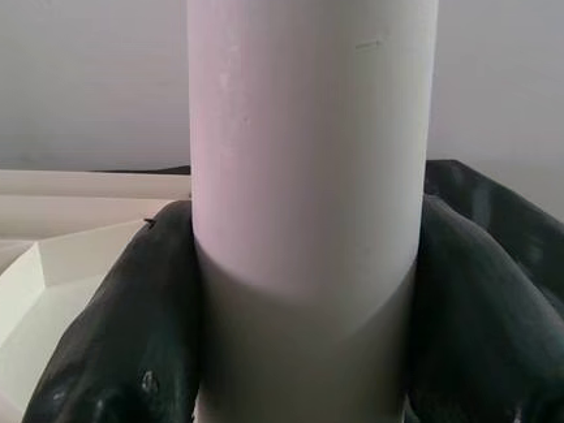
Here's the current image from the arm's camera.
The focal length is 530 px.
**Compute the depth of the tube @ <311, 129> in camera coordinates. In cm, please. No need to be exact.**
6 cm

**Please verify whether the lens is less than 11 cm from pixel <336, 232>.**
yes

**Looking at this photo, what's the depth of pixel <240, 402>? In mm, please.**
76 mm

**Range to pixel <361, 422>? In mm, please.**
75 mm

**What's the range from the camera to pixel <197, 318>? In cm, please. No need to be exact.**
7 cm

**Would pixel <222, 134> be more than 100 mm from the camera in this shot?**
no

